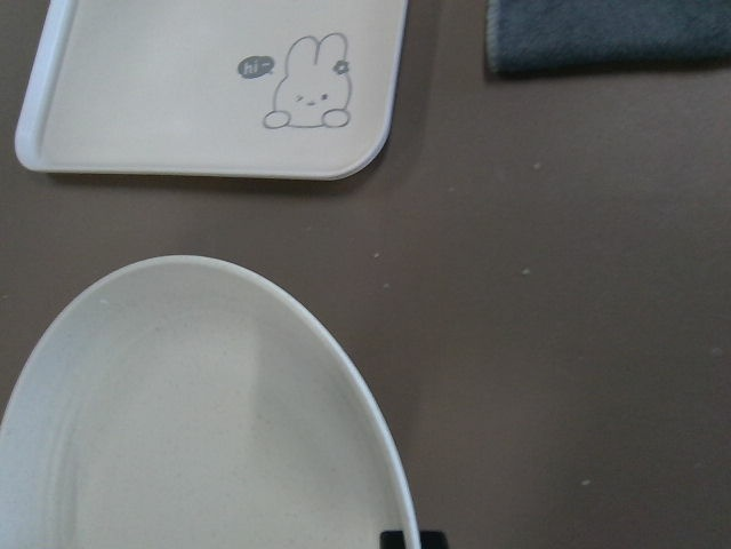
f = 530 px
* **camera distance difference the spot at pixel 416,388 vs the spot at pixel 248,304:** 0.078m
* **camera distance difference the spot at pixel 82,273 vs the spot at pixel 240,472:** 0.176m
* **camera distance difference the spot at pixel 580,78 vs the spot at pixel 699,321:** 0.039m
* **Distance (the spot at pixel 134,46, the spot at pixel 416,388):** 0.328m
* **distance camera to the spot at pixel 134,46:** 0.395m
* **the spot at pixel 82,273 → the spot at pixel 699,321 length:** 0.373m
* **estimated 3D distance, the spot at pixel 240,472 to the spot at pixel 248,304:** 0.062m
